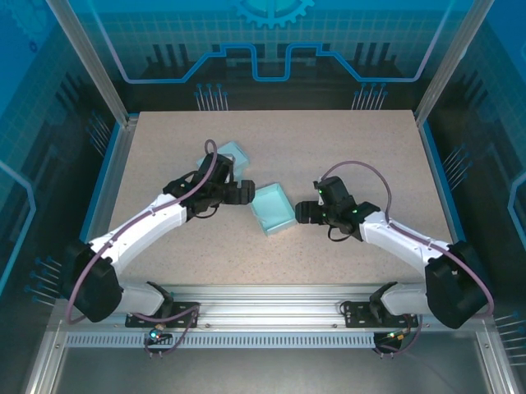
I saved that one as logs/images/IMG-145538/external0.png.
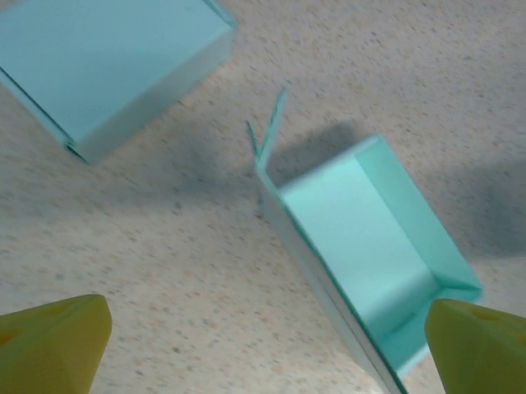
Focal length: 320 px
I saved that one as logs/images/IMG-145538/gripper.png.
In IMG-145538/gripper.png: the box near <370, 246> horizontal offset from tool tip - Right by 0.087 metres.
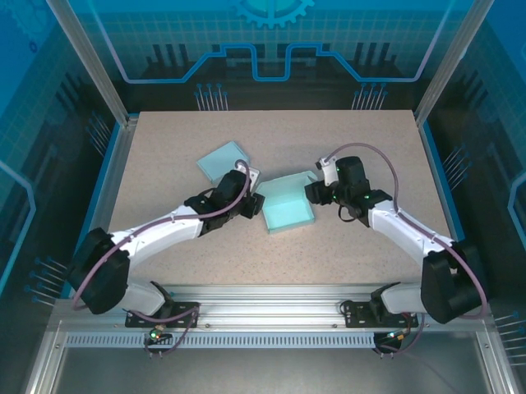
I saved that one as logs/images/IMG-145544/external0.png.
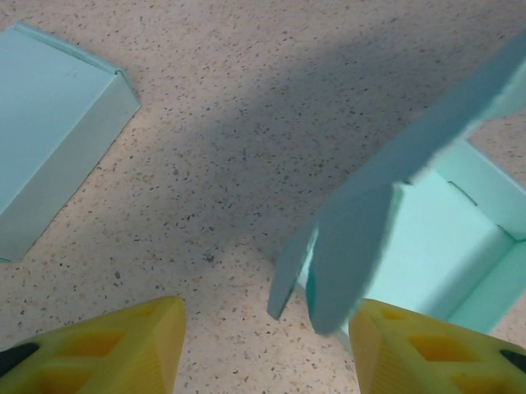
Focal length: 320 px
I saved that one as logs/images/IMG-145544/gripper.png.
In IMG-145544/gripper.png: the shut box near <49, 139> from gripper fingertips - 0.199 metres.
